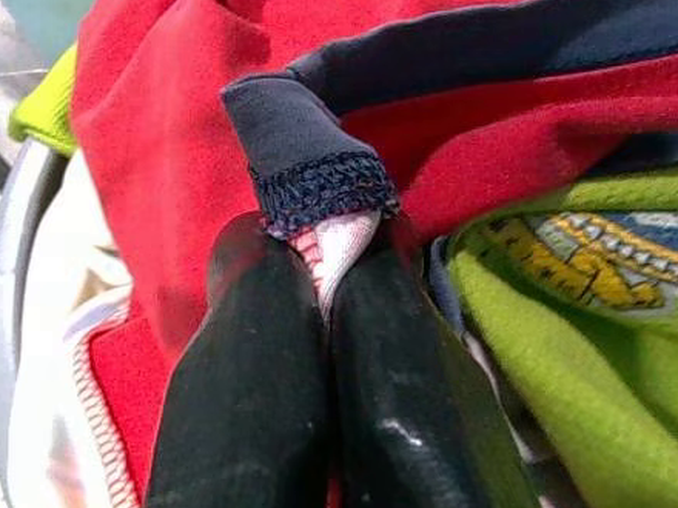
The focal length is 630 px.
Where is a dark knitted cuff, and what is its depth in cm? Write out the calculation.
Pixel: (342, 183)
Edges: (261, 205), (387, 176)
Size in pixels = sqrt((387 - 261)^2 + (205 - 176)^2) = 129 px
Actual size: about 1.6 cm
Distance = focal length * actual size / size in pixels = 630 * 1.6 / 129 = 7.8 cm
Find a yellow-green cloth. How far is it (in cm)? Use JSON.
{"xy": [609, 288], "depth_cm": 10.7}
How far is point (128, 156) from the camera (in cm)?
14.4
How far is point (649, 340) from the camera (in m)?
0.11
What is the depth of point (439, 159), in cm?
11.3
